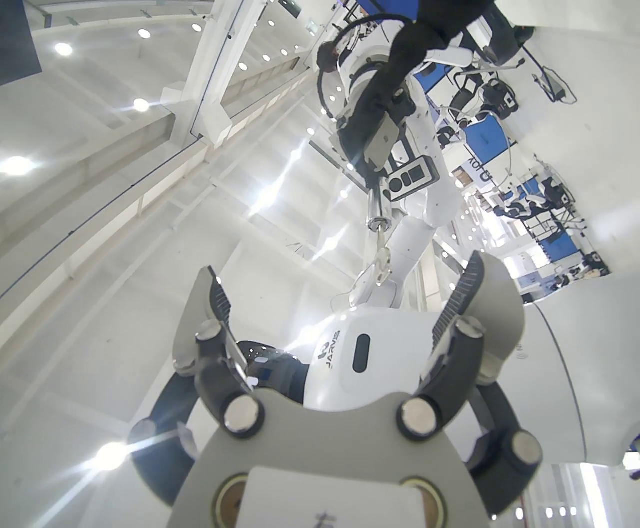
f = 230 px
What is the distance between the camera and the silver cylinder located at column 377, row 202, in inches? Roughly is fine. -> About 8 inches.
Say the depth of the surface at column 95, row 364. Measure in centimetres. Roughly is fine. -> About 185 centimetres.
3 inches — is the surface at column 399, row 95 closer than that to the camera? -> No.
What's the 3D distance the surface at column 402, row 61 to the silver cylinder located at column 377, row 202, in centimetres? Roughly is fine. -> About 11 centimetres.
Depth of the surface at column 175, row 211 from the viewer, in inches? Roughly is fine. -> About 109 inches.
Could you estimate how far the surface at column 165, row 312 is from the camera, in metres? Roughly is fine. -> About 2.27 metres.
